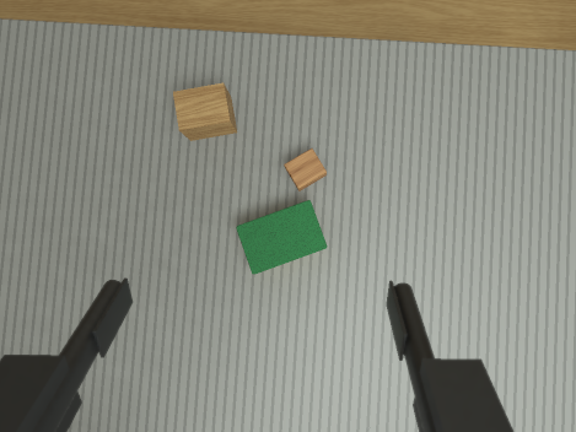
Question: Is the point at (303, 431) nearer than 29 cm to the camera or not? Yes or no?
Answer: no

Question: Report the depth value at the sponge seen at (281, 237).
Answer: 46.4 cm

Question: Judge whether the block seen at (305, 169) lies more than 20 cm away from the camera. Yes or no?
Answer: yes

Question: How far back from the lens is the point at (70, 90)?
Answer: 52.1 cm

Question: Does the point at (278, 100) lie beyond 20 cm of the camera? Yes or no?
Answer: yes

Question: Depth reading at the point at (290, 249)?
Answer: 46.2 cm

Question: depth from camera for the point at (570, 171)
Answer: 47.9 cm

